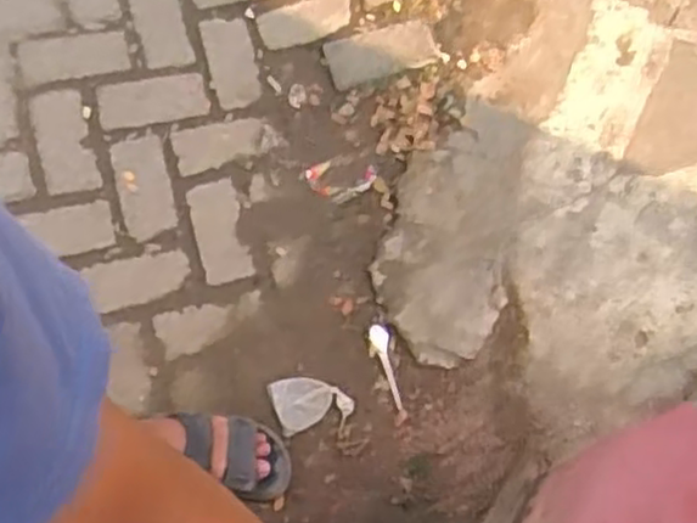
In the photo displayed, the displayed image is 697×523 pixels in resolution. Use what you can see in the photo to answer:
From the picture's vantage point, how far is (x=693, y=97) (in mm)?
1589

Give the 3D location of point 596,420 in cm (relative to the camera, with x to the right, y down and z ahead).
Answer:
(39.2, 25.1, 140.3)

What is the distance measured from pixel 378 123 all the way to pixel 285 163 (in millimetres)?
190

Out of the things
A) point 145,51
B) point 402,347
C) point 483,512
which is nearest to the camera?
point 483,512

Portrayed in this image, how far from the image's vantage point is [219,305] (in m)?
1.528

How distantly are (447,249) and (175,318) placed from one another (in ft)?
1.544

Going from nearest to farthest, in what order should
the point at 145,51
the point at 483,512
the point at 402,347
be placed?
the point at 483,512
the point at 402,347
the point at 145,51

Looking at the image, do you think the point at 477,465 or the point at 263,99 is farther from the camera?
the point at 263,99

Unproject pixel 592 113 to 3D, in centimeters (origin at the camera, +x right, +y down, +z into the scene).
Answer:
(44.7, -27.0, 161.3)

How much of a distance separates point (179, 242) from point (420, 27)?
0.603 meters

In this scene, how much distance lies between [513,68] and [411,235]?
392mm

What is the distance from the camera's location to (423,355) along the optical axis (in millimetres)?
1477

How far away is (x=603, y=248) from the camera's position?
1497 mm

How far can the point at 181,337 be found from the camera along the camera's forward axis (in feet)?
4.916

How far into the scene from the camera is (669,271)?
143.9 cm

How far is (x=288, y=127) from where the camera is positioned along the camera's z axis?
165.2cm

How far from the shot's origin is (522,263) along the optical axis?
1.506 meters

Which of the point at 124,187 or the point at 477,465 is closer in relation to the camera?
the point at 477,465

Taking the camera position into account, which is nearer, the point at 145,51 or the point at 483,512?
the point at 483,512

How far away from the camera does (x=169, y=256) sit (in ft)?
5.131

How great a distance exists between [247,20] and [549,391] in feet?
2.890

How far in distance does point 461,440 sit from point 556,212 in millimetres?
424

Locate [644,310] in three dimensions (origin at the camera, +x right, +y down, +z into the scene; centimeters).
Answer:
(47.8, 8.0, 143.0)
